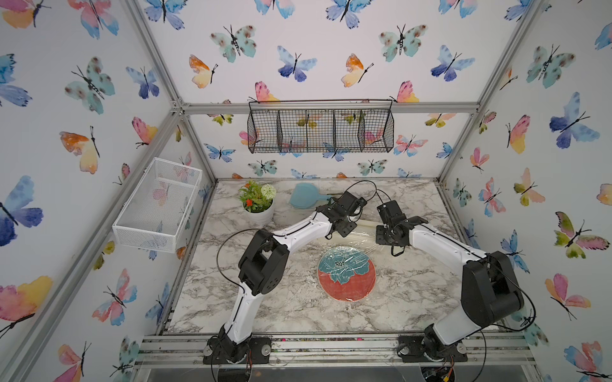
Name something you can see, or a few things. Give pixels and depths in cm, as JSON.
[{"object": "red plate with teal flower", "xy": [346, 274], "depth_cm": 90.3}, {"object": "clear plastic wrap sheet", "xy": [345, 274], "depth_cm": 90.3}, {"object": "potted plant in white pot", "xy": [257, 200], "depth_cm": 94.1}]
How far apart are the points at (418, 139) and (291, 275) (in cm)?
81.9
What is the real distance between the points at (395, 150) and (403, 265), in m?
0.541
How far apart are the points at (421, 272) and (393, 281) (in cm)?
12.0
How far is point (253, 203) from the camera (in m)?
0.942
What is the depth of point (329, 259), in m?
0.932
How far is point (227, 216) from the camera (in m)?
1.089
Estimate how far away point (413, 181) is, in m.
1.231
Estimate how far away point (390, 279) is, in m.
0.903
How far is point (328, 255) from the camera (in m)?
0.937
